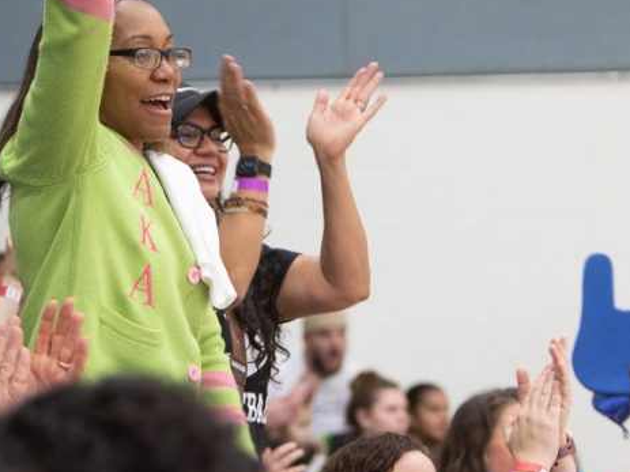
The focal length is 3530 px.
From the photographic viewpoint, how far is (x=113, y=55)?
5.23 m

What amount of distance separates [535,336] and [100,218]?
10265mm

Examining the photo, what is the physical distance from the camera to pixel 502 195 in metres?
15.3

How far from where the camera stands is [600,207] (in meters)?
15.2

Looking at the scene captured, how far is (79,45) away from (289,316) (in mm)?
2335

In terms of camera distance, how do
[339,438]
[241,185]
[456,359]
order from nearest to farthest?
[241,185] → [339,438] → [456,359]

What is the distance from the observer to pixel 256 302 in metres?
6.79

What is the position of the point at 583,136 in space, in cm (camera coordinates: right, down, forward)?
(116, -43, 1530)

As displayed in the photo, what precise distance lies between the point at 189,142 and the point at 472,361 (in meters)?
8.57

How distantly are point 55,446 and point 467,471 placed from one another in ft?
16.7

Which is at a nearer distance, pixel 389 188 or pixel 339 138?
pixel 339 138

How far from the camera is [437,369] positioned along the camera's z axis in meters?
15.1

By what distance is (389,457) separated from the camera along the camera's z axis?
6.49m

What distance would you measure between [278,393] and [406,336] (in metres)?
2.16

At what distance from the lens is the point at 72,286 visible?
478 cm

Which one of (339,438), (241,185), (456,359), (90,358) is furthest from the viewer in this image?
(456,359)

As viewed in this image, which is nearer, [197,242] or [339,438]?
[197,242]

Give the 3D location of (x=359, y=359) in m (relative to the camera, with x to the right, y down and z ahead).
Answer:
(0.19, 0.53, 15.13)

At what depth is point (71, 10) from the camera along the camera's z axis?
4.61 metres

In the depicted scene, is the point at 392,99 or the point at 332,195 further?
the point at 392,99

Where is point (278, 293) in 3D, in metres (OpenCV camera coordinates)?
(-0.07, 0.11, 6.84)

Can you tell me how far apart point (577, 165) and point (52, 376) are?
11459 millimetres

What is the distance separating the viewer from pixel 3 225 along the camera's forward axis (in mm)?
15323
